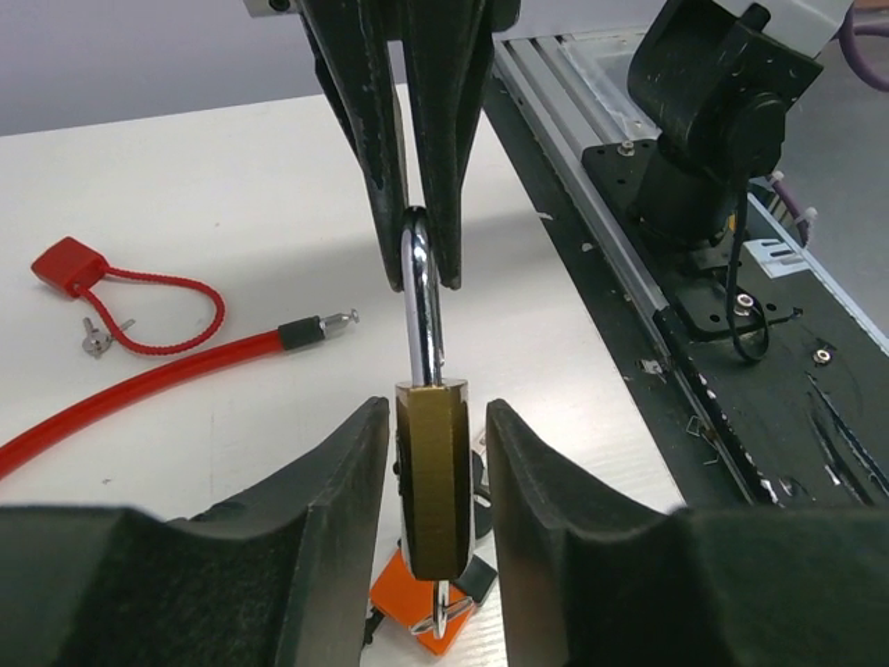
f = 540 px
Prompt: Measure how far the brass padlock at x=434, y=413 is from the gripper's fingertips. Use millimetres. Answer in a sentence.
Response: It measures 41 millimeters.

